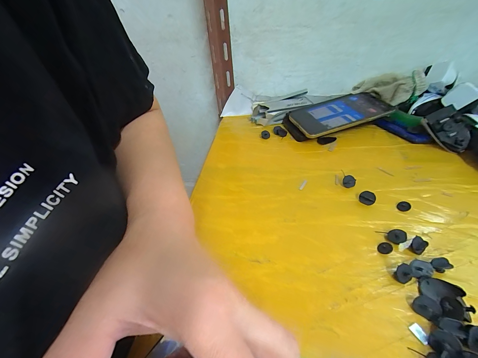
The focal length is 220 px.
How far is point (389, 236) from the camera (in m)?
0.23
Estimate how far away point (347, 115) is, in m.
0.40
